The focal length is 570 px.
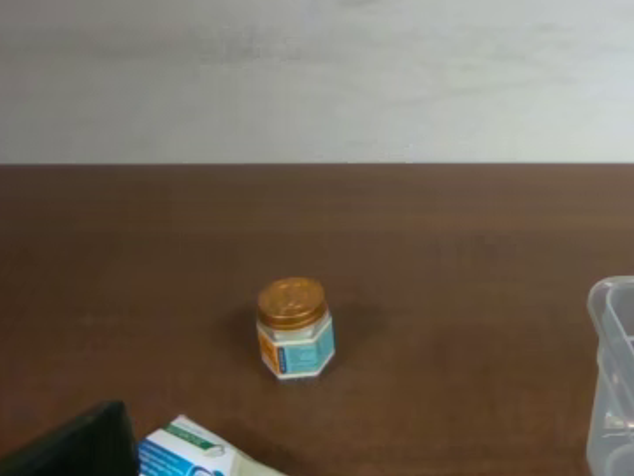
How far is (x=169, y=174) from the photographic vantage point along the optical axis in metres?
0.642

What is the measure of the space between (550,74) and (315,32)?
0.796 ft

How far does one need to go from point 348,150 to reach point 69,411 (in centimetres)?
38.0

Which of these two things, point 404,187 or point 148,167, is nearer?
point 404,187

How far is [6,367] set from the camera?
0.393 metres

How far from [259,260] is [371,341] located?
0.454 ft

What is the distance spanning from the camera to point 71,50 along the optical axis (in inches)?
24.41

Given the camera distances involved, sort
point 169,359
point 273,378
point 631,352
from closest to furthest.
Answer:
1. point 631,352
2. point 273,378
3. point 169,359

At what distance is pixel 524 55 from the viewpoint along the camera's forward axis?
54.7 centimetres

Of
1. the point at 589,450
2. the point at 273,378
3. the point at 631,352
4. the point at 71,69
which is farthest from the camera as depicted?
the point at 71,69

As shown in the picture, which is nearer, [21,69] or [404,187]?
[404,187]

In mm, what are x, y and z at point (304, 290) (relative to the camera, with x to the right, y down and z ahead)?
(-6, 31, 345)

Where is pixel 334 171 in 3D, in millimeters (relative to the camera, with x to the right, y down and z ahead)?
(21, -72, 618)

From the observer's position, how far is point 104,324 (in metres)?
0.422

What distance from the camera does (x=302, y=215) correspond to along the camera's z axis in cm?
53.9

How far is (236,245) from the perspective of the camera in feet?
1.641

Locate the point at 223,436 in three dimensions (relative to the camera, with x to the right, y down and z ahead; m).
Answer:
(-0.049, 0.108, 0.323)

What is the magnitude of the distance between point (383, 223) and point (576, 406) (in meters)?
0.248

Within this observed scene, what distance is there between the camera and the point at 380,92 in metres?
0.591

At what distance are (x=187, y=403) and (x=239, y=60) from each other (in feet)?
1.221

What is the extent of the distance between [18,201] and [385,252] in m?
0.374

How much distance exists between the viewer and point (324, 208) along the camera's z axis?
1.791ft

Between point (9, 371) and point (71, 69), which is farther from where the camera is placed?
point (71, 69)
